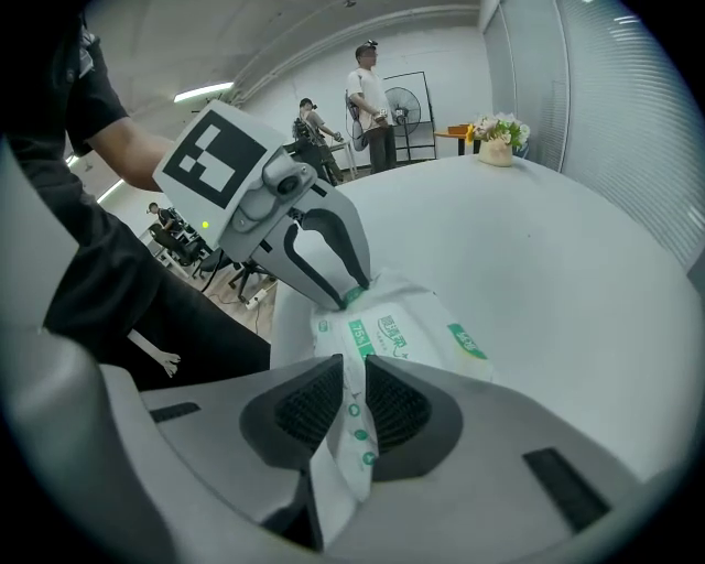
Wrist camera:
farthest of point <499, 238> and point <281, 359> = Point <499, 238>
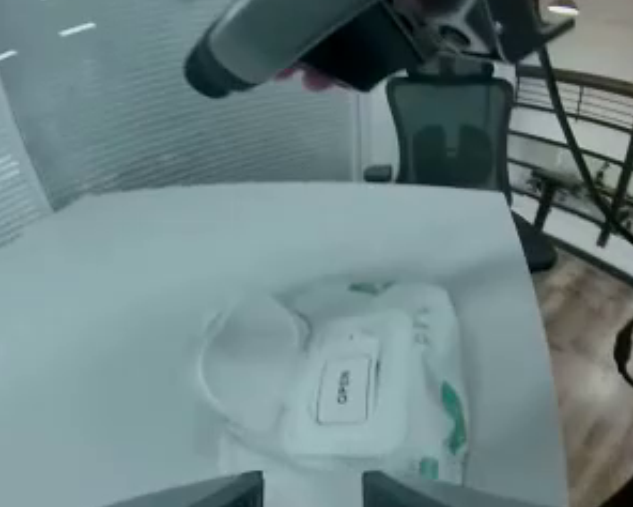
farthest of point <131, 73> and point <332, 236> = Point <131, 73>
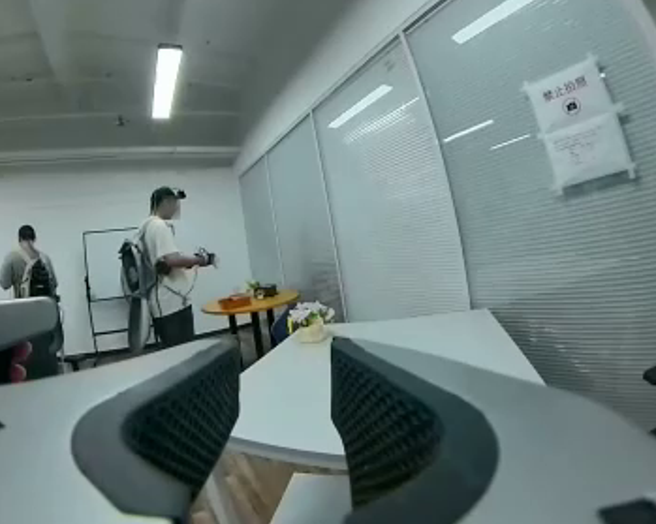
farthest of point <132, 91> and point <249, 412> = Point <132, 91>
